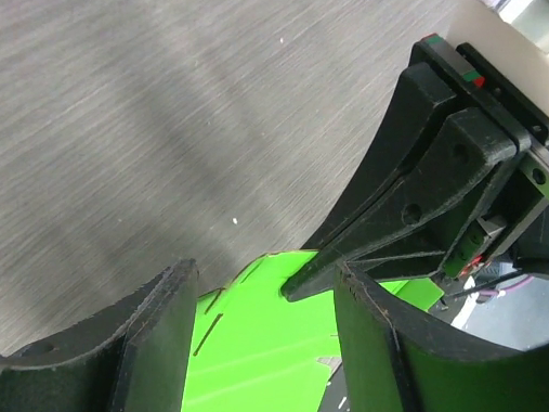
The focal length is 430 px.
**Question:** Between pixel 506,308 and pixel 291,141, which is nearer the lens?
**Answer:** pixel 291,141

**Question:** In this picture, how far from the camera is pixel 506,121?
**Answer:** ~140 mm

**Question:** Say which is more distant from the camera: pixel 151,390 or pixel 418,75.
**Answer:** pixel 418,75

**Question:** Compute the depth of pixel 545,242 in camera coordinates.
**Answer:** ~442 mm

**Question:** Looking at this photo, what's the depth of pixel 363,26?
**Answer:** ~457 mm

